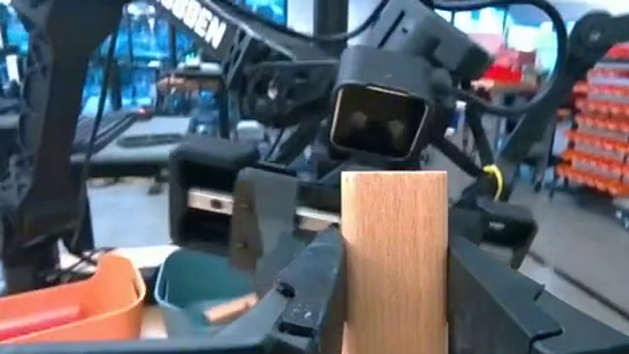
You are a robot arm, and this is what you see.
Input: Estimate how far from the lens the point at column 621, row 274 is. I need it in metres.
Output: Roughly 2.212 m.
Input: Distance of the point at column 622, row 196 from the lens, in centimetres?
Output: Roughly 289.3 cm.
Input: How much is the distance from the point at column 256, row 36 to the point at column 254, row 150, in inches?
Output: Roughly 4.4 in.
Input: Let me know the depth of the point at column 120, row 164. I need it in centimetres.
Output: Roughly 107.0 cm.
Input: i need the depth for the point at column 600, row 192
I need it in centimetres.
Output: Roughly 321.1 cm.
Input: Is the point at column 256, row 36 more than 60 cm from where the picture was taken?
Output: No.
